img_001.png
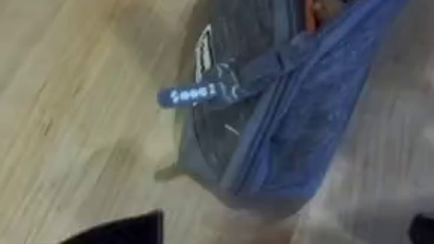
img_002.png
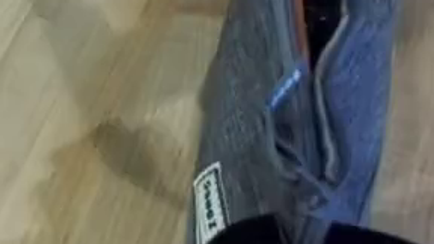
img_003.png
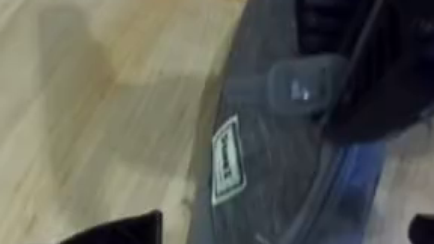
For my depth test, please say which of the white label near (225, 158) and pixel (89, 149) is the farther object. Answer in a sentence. The more distant is pixel (89, 149).
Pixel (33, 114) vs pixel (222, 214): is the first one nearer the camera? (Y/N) N
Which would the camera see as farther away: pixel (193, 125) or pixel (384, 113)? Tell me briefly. Probably pixel (193, 125).
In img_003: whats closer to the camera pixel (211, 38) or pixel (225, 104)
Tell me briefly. Pixel (225, 104), it seems.
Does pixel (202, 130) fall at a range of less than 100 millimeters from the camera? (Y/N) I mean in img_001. N
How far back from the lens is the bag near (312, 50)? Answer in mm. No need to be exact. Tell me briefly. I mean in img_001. Close to 233 millimeters.
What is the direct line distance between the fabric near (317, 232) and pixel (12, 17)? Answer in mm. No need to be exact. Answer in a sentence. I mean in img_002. My estimate is 266 millimeters.
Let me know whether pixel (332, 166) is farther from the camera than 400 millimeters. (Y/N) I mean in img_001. N
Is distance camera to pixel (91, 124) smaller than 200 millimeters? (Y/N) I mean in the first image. N
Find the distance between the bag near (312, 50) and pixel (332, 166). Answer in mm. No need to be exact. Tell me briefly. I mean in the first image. Roughly 89 millimeters in a straight line.
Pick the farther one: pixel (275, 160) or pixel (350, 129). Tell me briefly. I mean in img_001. Pixel (350, 129), by depth.
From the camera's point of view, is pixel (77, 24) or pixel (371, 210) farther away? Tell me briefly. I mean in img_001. Pixel (77, 24), by depth.
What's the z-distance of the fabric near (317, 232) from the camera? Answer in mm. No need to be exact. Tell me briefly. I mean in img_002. Around 174 millimeters.
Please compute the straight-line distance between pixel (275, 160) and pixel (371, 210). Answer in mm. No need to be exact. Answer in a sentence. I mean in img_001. It's about 66 millimeters.
